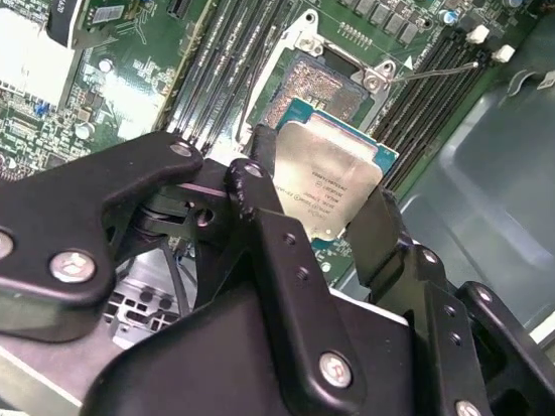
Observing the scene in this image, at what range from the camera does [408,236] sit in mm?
127

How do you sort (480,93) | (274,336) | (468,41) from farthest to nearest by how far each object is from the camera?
(480,93) → (468,41) → (274,336)

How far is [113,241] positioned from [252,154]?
53 mm

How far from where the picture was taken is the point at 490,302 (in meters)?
0.11

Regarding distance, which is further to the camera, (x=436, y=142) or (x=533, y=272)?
(x=436, y=142)

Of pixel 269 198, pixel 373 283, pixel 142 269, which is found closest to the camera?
pixel 269 198

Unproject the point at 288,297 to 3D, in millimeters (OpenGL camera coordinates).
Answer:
(2, -16, -70)

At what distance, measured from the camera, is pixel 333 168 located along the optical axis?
145 millimetres

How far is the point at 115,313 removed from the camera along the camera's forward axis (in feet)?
1.05

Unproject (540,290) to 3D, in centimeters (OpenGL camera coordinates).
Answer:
(10.3, -3.2, -15.2)

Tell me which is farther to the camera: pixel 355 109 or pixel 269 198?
pixel 355 109

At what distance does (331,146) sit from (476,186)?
12.7 cm

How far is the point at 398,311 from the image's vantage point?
102 millimetres

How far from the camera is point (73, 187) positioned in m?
0.07

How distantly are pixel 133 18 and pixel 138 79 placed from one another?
1.35 inches

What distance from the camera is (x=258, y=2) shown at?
22.4 cm

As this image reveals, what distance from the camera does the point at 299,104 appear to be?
0.14 m

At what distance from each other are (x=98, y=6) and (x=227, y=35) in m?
0.08

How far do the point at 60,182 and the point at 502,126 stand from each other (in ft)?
0.77

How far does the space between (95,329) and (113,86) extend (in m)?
0.22

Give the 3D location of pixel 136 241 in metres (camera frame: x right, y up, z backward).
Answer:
(-0.035, -0.008, -0.099)

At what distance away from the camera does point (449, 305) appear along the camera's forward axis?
9.4 cm

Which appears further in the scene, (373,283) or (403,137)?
(403,137)
